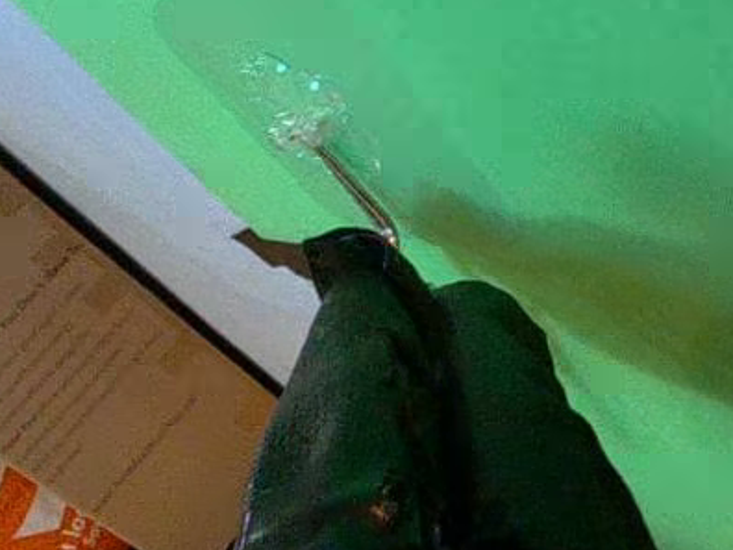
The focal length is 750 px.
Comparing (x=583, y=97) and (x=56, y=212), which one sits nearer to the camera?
(x=583, y=97)

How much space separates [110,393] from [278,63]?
52.3 centimetres

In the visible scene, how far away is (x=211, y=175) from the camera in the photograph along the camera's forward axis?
0.564ft

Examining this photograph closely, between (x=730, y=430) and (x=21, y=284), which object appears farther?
(x=21, y=284)

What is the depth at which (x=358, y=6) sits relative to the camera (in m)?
0.08

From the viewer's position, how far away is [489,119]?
8.1cm

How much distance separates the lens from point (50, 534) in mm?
693

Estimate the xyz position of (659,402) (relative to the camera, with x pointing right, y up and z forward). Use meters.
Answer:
(0.044, -0.019, 0.113)

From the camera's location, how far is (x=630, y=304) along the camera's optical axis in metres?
0.10

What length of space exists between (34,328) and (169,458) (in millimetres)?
147

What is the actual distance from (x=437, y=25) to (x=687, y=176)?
0.092 ft

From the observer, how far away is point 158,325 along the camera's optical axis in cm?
58.0

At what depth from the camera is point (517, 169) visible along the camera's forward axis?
86 millimetres

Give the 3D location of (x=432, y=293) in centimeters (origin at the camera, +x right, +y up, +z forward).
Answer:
(0.8, -0.2, 9.6)

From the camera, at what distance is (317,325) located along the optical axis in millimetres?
84

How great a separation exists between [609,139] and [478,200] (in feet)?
0.09

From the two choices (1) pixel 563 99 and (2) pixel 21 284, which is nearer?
(1) pixel 563 99

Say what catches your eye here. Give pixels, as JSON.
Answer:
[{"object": "small clear-based metal hook", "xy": [348, 186]}]
